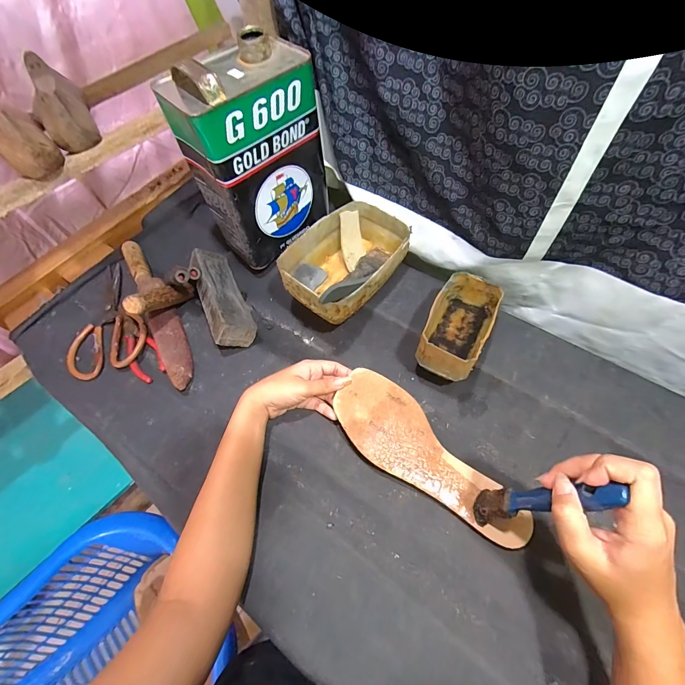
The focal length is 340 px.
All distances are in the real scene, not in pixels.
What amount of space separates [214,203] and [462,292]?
0.371 meters

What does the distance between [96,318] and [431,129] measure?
23.51 inches

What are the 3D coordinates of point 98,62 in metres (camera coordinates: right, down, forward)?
(-0.528, -0.604, 0.741)

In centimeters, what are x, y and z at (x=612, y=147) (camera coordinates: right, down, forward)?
(33.0, -23.8, 41.8)

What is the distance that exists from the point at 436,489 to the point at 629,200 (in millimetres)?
463

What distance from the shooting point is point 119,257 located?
57.1 centimetres

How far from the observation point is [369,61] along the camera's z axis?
534 millimetres

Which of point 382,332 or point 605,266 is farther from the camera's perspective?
point 605,266

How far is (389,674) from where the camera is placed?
30.2 cm

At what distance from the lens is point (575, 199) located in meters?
0.475

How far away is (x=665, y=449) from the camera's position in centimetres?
38.0

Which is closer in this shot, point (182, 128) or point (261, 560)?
point (261, 560)

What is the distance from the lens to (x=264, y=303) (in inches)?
22.32

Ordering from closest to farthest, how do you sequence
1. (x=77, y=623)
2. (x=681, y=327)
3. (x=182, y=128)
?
(x=182, y=128)
(x=681, y=327)
(x=77, y=623)

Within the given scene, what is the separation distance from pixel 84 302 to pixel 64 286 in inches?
2.53

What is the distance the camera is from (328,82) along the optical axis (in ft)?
1.921

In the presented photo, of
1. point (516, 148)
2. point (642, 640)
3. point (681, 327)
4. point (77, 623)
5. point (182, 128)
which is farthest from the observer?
point (77, 623)

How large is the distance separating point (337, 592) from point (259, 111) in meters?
0.516

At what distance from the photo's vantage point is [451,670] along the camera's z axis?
0.304 meters

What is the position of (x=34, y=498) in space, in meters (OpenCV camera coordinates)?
(-0.584, 0.296, 0.649)

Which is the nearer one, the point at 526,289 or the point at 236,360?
the point at 236,360

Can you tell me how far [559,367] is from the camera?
43.7 centimetres

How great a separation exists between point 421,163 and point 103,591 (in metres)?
1.012
